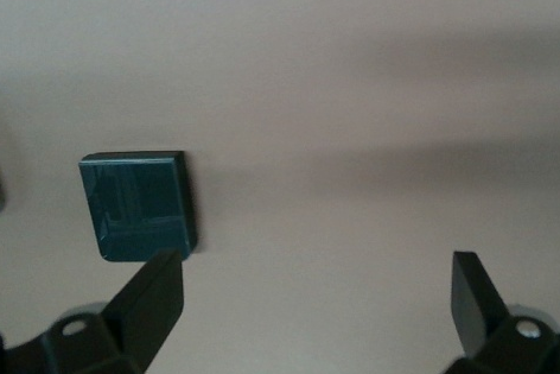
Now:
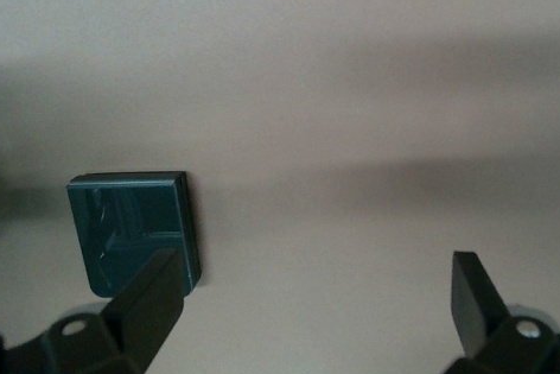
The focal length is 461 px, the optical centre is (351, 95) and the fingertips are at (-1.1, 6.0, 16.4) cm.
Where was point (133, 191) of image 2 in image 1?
[136, 168]
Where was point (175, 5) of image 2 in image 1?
[173, 4]
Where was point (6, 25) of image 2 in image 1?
[24, 22]
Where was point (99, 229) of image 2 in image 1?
[106, 203]
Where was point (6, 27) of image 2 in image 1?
[24, 24]
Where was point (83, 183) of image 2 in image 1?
[92, 161]
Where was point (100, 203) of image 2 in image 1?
[107, 179]
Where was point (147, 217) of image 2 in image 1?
[148, 193]
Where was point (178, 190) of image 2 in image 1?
[177, 168]
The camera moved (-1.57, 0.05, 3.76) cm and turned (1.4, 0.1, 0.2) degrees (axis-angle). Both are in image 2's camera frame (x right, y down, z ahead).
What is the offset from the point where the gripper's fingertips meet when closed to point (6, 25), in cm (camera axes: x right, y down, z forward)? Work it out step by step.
Match in image 1: (24, 22)
Lens distortion: small
Corrected for the turn = (24, 22) rotated by (-1.4, -0.1, -0.2) degrees = (24, 35)
Shift in x = 24 − 6 = 18 px
Pixels from centre = 24 − 351 = -327 px
Depth = (focal length × move right − pixels from centre × move ahead) ÷ shift = (461 × (-1.57) − (-327) × 3.76) ÷ 18 = (-723.77 − (-1229.52)) ÷ 18 = 505.75 ÷ 18 = 28.1 cm
Right of the camera ≈ -21.3 cm
Down from the camera ≈ -4.3 cm
Offset = (right, down, depth) − fingertips = (-21.3, -4.3, 28.1) − (-1.1, 6.0, 16.4) = (-20.2, -10.3, 11.7) cm
Between the fingers? no
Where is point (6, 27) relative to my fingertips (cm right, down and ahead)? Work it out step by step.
Match in image 1: (24, 24)
Lens distortion: small
Corrected for the turn = (24, 24) rotated by (-1.4, -0.1, -0.2) degrees = (24, 37)
Shift in x = 24 − 6 = 18 px
Pixels from centre = 24 − 351 = -327 px
Depth = (focal length × move right − pixels from centre × move ahead) ÷ shift = (461 × (-1.57) − (-327) × 3.76) ÷ 18 = (-723.77 − (-1229.52)) ÷ 18 = 505.75 ÷ 18 = 28.1 cm
Right of the camera ≈ -21.3 cm
Down from the camera ≈ -4.2 cm
Offset = (right, down, depth) − fingertips = (-21.3, -4.2, 28.1) − (-1.1, 6.0, 16.4) = (-20.2, -10.2, 11.7) cm
Between the fingers? no
